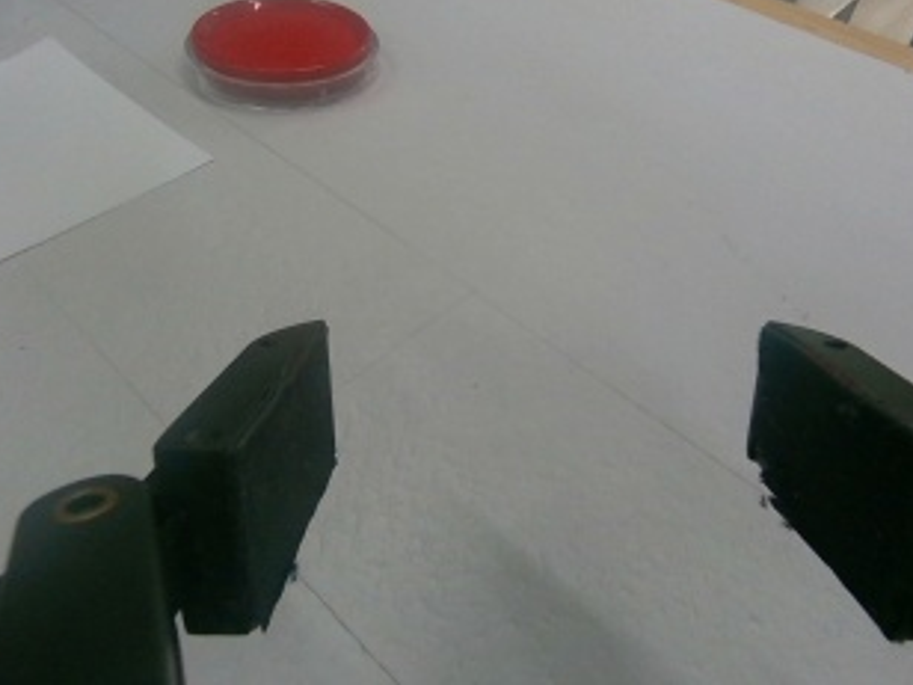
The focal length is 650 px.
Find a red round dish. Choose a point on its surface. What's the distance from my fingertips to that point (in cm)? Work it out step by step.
Where the fingertips would meet: pixel (535, 366), depth ≈ 11.2 cm
Red round dish: pixel (280, 40), depth ≈ 27.2 cm
Forward = object depth - fingertip depth = 27.2 - 11.2 = 16.0 cm
Right of the fingertips ≈ -9.6 cm
Down from the fingertips ≈ -12.9 cm
Total distance = √(forward² + right² + down²) = √(16.0² + (-9.6)² + (-12.9)²) = 22.7 cm
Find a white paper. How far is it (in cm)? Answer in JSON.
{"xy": [22, 149], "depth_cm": 22.6}
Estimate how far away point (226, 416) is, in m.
0.071
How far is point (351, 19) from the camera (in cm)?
28.7
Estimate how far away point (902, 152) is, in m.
0.283
